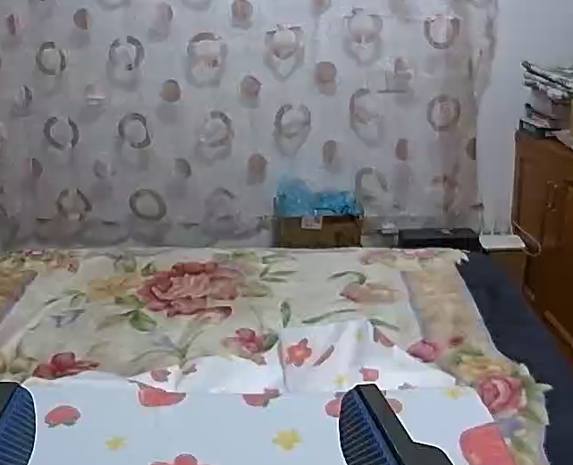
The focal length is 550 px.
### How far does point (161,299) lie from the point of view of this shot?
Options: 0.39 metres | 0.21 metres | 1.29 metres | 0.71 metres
1.29 metres

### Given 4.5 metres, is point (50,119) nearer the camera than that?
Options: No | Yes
Yes

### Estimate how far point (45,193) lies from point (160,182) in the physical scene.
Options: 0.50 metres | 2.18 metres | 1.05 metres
0.50 metres

